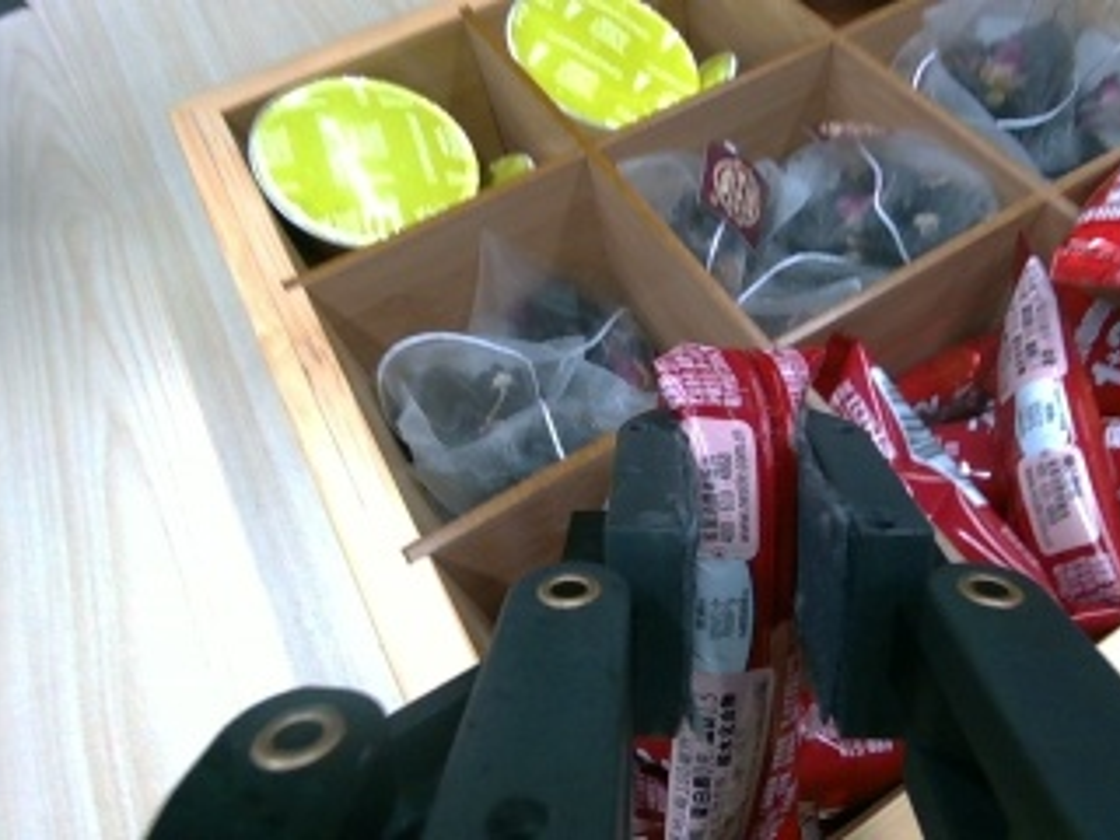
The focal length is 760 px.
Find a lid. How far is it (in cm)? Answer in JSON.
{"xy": [358, 148], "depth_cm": 18.8}
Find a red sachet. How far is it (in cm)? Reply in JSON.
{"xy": [1065, 512], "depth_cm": 11.9}
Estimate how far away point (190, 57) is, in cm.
33.4
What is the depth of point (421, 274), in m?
0.168
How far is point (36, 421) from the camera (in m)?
0.235
